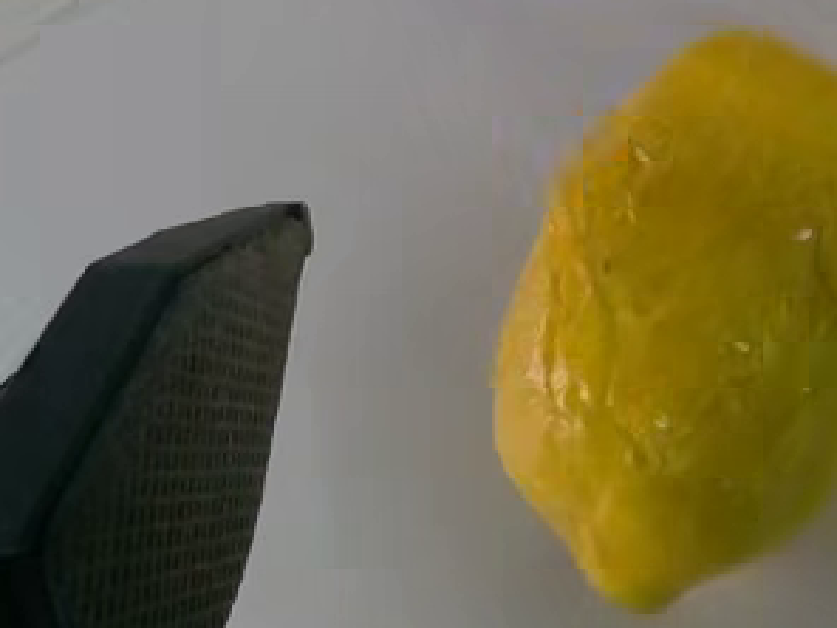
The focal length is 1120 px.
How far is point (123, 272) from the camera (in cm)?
7.8
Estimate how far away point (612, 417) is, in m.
0.127
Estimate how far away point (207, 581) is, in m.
0.078
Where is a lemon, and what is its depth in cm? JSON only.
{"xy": [702, 312], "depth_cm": 12.8}
